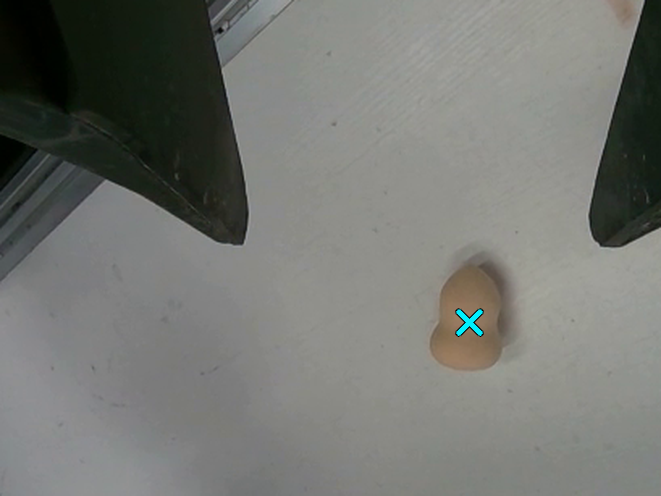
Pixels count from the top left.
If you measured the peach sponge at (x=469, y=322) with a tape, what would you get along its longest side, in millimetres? 57
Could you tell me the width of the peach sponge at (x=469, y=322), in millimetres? 32
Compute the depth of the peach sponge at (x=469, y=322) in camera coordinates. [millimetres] 331
